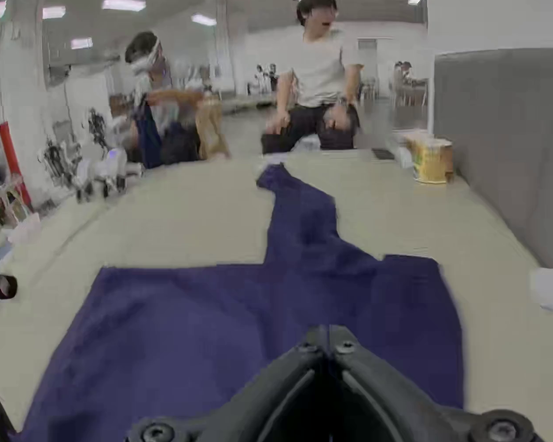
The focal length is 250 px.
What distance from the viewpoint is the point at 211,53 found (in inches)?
322.24

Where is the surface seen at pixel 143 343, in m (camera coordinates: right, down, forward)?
(-0.208, 0.179, 0.320)

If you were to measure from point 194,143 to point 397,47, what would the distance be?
8549mm

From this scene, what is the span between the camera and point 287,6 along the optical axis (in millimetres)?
6609

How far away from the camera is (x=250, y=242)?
19.69 inches

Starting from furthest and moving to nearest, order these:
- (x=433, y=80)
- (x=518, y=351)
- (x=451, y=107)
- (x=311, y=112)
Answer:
(x=311, y=112) → (x=433, y=80) → (x=451, y=107) → (x=518, y=351)

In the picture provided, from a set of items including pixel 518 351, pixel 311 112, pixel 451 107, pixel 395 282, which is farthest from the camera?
pixel 311 112

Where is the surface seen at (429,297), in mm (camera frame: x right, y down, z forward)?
(206, 108, 289)

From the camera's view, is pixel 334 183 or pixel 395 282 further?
pixel 334 183

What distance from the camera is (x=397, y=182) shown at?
2.087ft

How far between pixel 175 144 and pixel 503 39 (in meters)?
1.434

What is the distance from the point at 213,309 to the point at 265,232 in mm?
210

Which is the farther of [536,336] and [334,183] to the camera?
[334,183]

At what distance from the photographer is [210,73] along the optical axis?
8.623 m

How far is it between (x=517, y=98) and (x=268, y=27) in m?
9.589

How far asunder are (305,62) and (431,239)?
1063mm

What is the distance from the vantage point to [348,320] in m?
0.294

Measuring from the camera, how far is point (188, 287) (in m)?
0.409

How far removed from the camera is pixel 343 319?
0.978 feet

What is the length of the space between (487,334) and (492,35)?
0.770 m

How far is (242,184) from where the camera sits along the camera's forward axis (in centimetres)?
78.3

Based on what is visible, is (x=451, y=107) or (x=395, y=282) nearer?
(x=395, y=282)

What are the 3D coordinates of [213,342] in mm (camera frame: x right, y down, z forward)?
(-90, 160, 309)
